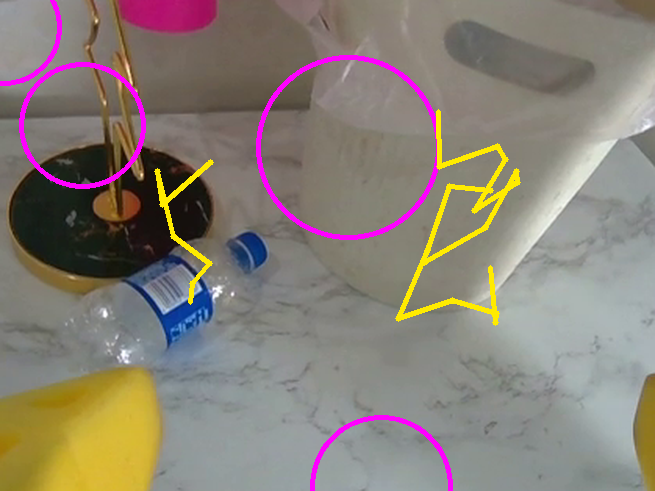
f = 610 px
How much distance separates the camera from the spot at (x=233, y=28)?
60.5 centimeters
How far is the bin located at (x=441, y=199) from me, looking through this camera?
42.8 centimeters
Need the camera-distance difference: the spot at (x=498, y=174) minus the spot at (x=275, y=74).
-26.3 centimeters
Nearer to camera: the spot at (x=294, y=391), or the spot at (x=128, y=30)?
the spot at (x=294, y=391)
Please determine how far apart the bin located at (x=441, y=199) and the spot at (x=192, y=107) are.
34.1 centimeters
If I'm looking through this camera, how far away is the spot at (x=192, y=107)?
65.9 centimeters
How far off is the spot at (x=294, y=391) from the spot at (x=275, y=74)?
35.6 centimeters
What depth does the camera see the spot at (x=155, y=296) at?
42.4 centimeters
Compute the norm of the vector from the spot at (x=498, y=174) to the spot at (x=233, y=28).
33.6 centimeters
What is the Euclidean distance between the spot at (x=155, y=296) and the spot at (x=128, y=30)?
28.4 centimeters
